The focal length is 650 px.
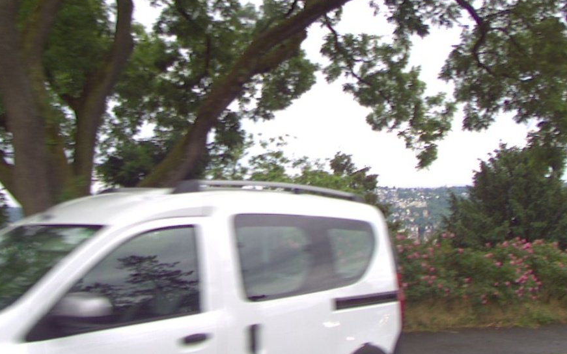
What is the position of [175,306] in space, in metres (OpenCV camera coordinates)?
(-0.65, 0.74, 3.77)

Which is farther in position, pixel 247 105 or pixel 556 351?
pixel 247 105

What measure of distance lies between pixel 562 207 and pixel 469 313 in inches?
514

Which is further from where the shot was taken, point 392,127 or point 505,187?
point 505,187

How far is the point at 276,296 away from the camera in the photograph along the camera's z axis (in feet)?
12.7

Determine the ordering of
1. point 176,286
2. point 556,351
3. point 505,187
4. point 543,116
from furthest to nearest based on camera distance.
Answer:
point 505,187
point 543,116
point 556,351
point 176,286

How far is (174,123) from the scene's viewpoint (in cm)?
1400

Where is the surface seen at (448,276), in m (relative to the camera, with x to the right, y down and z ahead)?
(2.79, 1.65, 11.21)

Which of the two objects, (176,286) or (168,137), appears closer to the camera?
(176,286)

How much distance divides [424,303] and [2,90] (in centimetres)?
738

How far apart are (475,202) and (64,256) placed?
2126 centimetres

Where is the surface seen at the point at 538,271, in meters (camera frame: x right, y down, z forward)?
(4.78, 1.74, 12.57)

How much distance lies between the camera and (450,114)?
16.2 meters

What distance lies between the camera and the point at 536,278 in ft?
38.3

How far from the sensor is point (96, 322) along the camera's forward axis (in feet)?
13.8

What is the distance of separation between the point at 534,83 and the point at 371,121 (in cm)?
535

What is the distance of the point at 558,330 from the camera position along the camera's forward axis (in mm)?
10505

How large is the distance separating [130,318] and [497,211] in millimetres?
21674

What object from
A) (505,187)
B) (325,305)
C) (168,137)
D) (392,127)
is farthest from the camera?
(505,187)

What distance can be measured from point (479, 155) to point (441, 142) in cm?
793

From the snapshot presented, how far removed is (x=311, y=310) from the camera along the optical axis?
4049mm

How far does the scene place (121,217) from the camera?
10.9 ft

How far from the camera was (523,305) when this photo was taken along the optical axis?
37.5 ft
